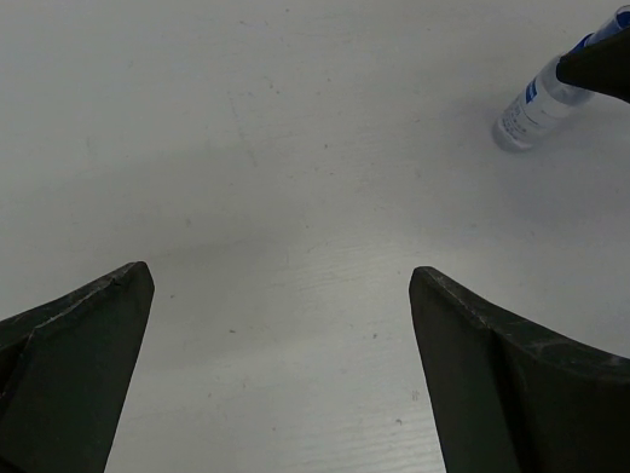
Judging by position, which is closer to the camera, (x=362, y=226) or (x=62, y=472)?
(x=62, y=472)

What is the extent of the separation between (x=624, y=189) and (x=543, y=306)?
10.8 cm

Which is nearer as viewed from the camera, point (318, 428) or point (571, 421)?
point (571, 421)

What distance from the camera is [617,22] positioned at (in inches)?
8.91

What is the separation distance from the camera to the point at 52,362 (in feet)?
0.298

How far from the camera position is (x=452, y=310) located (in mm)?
111

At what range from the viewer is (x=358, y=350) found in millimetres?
317

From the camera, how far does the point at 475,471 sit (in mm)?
99

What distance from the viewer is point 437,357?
0.407ft

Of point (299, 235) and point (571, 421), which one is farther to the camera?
point (299, 235)

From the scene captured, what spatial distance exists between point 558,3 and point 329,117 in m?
0.209

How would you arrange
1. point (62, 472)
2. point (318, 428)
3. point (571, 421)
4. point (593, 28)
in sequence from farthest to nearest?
point (593, 28), point (318, 428), point (62, 472), point (571, 421)

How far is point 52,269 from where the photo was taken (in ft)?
1.055

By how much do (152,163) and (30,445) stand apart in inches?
10.98

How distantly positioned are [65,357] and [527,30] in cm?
39.7

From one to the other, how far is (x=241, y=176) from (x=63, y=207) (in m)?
0.129

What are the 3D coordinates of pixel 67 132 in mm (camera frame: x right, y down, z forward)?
(-185, -77, 342)

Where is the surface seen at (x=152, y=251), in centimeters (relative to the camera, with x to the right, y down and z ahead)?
(-11.3, 1.0, 32.6)

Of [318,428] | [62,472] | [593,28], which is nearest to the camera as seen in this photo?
[62,472]

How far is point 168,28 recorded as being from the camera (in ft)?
1.189

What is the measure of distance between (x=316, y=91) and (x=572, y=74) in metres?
0.177

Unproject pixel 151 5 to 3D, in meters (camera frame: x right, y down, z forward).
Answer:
(-0.130, -0.184, 0.366)

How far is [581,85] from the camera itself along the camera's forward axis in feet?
0.782
